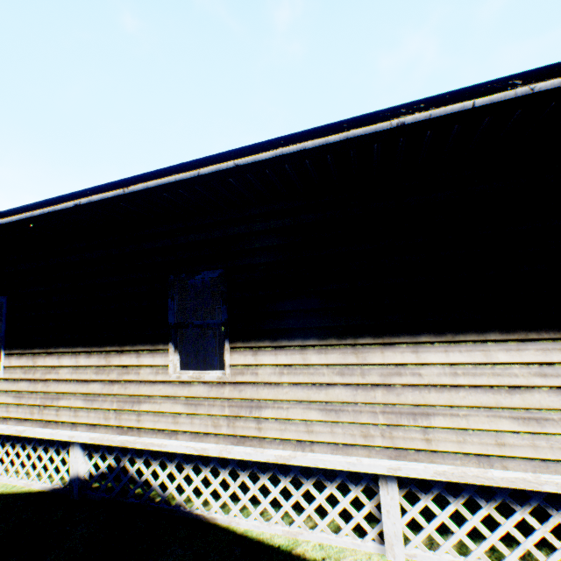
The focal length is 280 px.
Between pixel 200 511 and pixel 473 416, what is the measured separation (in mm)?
3885

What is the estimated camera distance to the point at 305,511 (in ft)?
11.7

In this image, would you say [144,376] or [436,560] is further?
[144,376]

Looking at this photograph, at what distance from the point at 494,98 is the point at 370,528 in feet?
15.0

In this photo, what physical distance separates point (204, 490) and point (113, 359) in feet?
8.17

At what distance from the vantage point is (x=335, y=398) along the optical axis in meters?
3.52

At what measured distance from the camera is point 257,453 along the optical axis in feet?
12.0

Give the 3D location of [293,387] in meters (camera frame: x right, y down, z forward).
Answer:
(0.17, 1.42, 3.70)

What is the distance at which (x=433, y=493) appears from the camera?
3.17 metres

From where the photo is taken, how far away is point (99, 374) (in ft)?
15.6

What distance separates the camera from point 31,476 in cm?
513

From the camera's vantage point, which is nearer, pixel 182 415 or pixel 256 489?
pixel 256 489

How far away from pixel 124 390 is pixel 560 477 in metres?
5.58

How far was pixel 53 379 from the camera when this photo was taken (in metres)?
5.08

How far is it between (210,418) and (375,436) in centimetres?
224

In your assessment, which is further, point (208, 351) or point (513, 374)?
point (208, 351)

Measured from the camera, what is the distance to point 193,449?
155 inches

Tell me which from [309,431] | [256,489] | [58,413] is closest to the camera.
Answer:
[309,431]

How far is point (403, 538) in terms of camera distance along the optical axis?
11.3 ft

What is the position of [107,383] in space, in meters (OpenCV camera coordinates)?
(-2.89, 1.72, 4.68)

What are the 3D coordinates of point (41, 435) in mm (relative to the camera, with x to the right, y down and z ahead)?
(-4165, 2697, 4891)

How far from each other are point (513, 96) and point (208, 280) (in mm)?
8113

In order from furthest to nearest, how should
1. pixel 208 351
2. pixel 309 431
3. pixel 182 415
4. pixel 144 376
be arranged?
pixel 208 351
pixel 144 376
pixel 182 415
pixel 309 431
